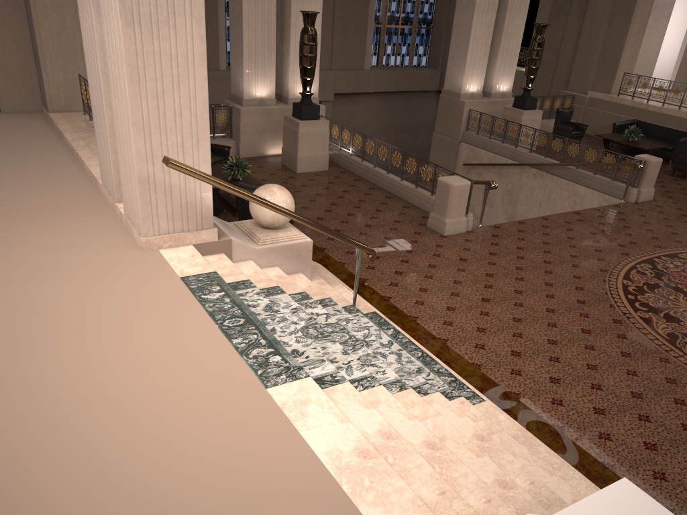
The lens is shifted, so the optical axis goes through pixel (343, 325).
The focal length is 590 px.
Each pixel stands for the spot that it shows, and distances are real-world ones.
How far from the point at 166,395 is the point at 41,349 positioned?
1.05m

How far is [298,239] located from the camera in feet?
21.3

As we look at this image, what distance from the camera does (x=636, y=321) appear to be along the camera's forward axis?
23.5 ft

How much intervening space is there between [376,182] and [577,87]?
9.57 meters

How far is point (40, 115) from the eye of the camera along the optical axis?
1003 cm

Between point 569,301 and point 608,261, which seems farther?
point 608,261

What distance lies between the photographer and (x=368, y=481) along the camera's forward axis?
321 centimetres

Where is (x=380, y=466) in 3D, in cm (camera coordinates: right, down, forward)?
(21, 79, 332)

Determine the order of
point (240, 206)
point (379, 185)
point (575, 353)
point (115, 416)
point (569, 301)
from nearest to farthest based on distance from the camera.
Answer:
point (115, 416) < point (575, 353) < point (569, 301) < point (240, 206) < point (379, 185)

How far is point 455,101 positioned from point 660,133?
534 centimetres

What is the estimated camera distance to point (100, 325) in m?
4.39

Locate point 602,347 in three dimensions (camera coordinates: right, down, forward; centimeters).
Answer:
(288, 24, 658)

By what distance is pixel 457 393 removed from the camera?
5100mm

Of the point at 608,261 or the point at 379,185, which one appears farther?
the point at 379,185

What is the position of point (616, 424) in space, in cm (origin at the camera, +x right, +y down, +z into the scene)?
(248, 91, 538)

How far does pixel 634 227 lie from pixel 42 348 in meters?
9.52

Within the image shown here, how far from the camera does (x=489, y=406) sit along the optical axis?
5237mm

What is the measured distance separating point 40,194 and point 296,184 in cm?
508

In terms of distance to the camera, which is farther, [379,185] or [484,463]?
[379,185]

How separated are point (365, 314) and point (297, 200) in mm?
4243

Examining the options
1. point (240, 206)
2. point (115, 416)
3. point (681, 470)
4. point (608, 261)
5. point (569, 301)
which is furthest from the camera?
point (608, 261)

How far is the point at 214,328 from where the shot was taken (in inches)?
176

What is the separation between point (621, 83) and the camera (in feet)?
53.0
